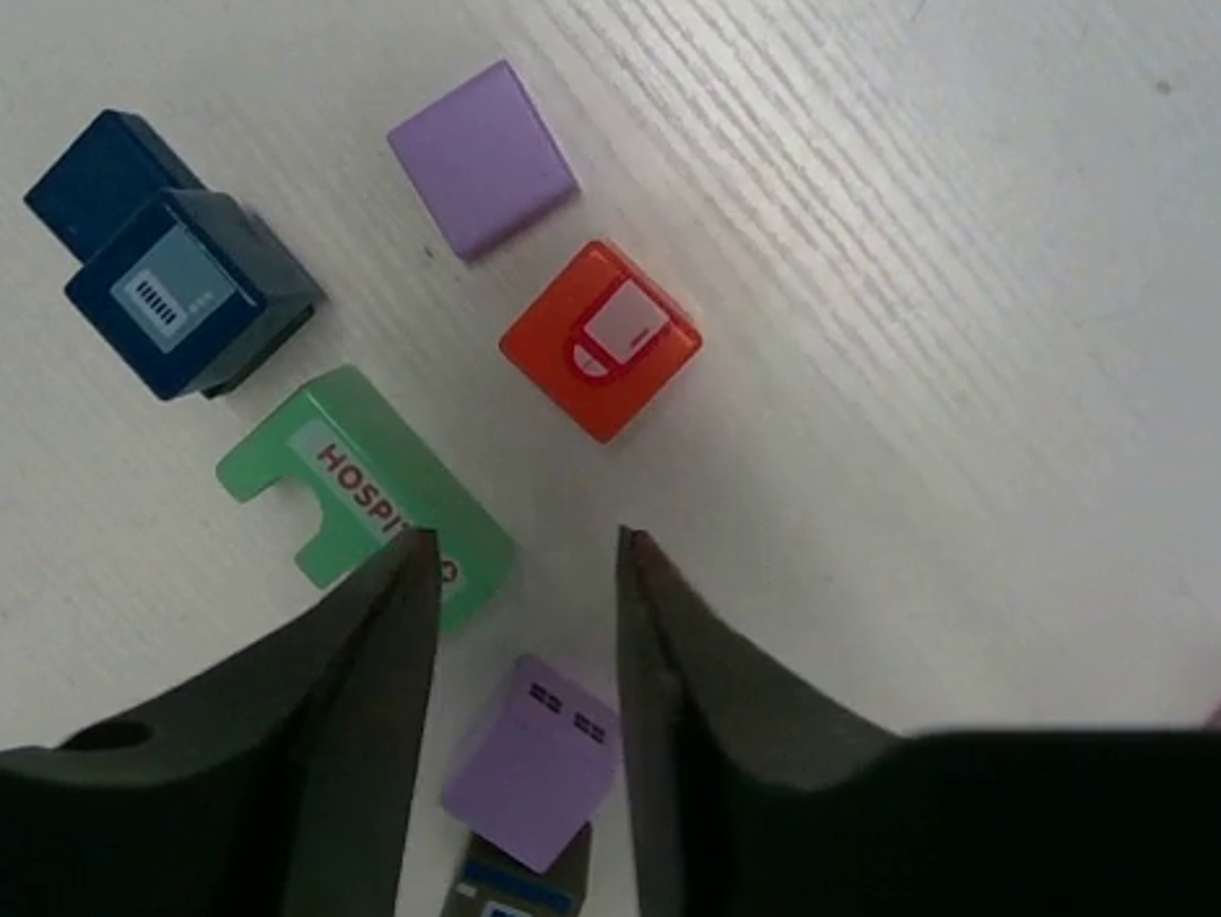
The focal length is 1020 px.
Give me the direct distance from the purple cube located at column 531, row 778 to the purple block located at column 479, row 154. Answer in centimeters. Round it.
Roughly 13 cm

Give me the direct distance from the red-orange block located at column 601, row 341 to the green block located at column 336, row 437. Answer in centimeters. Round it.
Roughly 6 cm

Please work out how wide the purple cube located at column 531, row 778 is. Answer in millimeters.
Roughly 31 mm

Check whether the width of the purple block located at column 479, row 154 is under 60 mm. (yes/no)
Yes

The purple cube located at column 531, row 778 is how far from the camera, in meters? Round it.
Roughly 0.22 m

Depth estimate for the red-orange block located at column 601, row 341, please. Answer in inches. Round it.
Roughly 8 in

